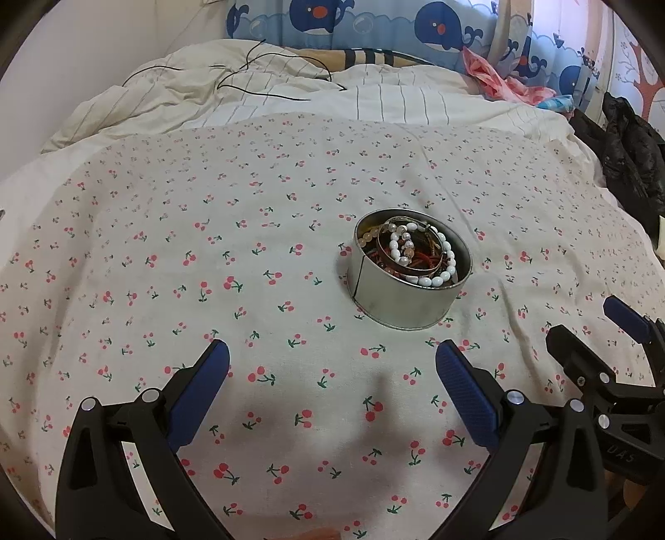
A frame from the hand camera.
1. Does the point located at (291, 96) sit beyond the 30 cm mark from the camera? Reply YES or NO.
YES
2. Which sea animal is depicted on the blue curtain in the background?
Whales
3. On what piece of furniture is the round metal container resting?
A bed
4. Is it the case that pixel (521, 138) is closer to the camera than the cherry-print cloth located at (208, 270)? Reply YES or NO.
NO
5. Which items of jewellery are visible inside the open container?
A white beaded strand and bangles
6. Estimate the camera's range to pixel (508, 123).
48.4 cm
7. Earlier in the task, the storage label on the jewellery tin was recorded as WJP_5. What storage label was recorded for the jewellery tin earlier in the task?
The storage label recorded for the jewellery tin was WJP_5.
